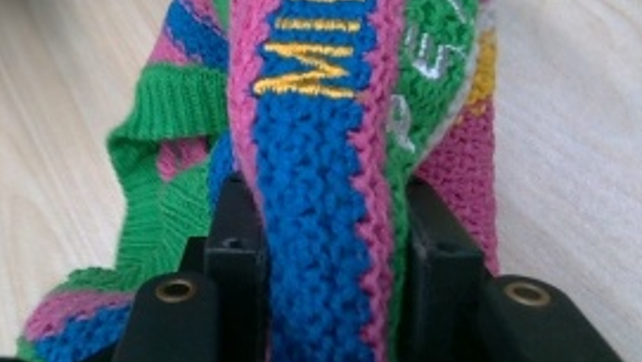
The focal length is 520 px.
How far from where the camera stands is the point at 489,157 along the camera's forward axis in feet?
0.35

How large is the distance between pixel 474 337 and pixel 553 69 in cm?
10.4

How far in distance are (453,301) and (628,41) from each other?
0.366ft

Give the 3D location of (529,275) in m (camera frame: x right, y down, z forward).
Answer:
(0.050, 0.023, 0.132)

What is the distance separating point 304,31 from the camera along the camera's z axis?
0.255 feet

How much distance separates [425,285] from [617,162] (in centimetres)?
8.9

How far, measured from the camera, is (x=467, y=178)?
0.346 feet

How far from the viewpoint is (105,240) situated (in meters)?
0.17

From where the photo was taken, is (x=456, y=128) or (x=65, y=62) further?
(x=65, y=62)

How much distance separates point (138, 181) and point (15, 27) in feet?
0.41

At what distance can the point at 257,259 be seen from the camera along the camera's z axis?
7.2 cm

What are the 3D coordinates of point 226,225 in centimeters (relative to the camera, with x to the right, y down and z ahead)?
(-1.4, 0.7, 7.7)

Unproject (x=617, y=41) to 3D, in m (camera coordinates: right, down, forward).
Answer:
(0.080, -0.038, 0.148)

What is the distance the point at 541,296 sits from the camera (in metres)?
0.07

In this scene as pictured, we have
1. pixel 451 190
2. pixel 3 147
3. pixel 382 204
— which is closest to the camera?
pixel 382 204

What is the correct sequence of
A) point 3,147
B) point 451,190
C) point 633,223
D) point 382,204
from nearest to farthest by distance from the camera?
1. point 382,204
2. point 451,190
3. point 633,223
4. point 3,147

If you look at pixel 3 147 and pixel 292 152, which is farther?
pixel 3 147

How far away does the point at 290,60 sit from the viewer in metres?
0.08

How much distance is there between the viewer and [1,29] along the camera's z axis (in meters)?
0.23

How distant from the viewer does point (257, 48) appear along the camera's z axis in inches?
3.10

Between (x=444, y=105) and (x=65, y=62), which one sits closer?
(x=444, y=105)

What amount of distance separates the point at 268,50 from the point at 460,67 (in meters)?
0.03
